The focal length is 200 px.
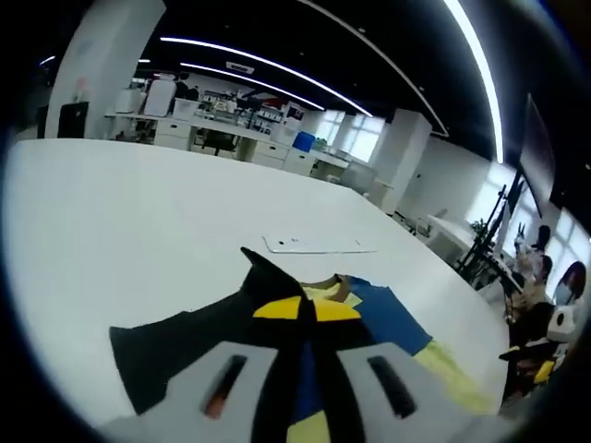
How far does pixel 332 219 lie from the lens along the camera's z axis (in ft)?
1.962

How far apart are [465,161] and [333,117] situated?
476.6 cm

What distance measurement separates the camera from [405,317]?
28.0 centimetres

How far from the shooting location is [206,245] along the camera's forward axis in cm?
28.4

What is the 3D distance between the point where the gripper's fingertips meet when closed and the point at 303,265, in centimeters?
21.7

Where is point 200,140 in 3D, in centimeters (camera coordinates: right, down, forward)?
(-164.5, -121.9, 261.4)

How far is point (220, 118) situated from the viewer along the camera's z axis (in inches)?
112.70

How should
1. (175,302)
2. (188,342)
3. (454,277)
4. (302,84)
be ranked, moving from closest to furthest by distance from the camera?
(188,342) → (175,302) → (454,277) → (302,84)

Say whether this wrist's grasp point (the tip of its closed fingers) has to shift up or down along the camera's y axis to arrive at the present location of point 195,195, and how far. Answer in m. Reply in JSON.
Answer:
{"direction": "up", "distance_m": 0.103}

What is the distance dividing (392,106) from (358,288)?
5.612 m

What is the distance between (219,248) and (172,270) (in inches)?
3.68

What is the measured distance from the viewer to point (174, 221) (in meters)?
0.295

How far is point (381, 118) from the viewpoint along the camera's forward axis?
5.129 meters

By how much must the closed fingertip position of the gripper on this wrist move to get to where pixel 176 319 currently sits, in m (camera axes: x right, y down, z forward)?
(-0.132, 0.058, 0.027)

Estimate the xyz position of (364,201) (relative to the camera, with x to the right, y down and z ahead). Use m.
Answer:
(0.329, -0.086, 1.030)

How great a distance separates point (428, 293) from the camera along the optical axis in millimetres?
391

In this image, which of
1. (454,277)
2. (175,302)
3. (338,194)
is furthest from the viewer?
(338,194)

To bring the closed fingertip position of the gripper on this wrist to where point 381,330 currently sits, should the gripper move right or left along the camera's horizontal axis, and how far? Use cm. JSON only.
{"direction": "right", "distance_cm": 12.0}

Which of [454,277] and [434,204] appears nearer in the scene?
[454,277]

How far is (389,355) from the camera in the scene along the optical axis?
0.052m

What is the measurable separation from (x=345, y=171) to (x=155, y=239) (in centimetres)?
268.4

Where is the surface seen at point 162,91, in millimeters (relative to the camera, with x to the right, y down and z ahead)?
(-1448, -1287, 1276)

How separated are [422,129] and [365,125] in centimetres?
223.8

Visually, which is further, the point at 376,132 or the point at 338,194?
the point at 376,132

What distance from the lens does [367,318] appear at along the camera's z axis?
0.260 metres

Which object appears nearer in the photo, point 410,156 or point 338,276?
point 338,276

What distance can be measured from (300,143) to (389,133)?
118.39 inches
